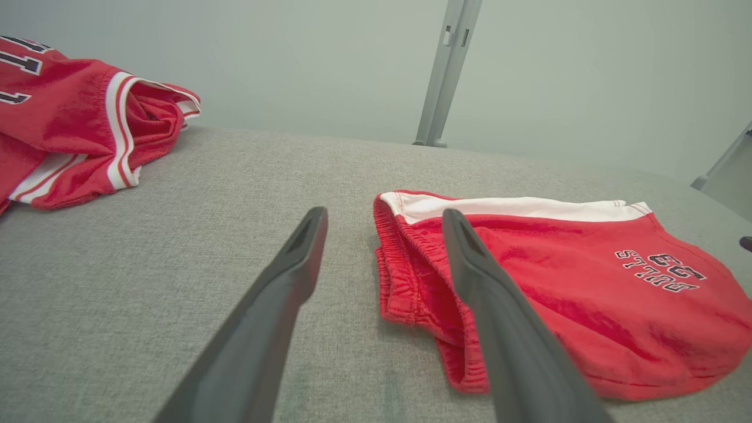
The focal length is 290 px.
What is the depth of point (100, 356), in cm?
14.2
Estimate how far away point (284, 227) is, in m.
0.230
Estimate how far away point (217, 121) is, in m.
0.662
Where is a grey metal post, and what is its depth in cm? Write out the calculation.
Pixel: (440, 76)
Endpoints: (432, 68), (460, 75)
Span in the image = √((460 - 432)² + (75 - 68)²) = 29 px
Real span ≈ 6.9 cm
Distance from the camera = focal length · real span / span in the image = 290 · 6.9 / 29 = 69.0 cm
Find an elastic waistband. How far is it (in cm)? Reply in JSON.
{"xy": [411, 275], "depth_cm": 17.4}
